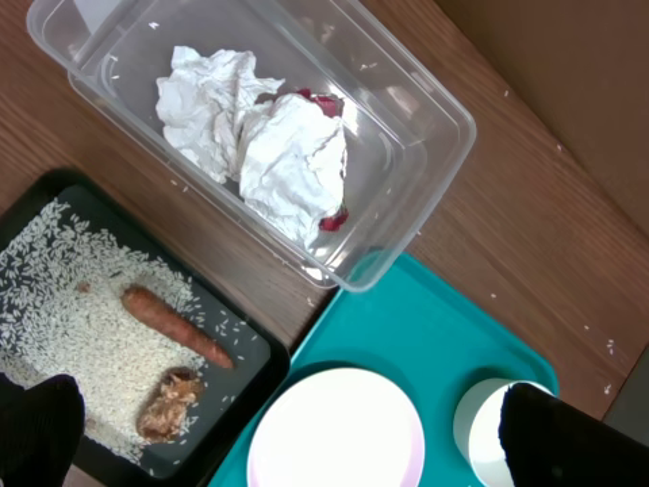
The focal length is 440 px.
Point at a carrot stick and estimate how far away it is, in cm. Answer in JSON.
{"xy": [146, 306], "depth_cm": 38.4}
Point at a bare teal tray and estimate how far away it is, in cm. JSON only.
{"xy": [404, 330], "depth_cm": 47.3}
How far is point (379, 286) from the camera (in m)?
0.464
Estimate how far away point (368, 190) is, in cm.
46.0
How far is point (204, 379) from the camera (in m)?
0.418
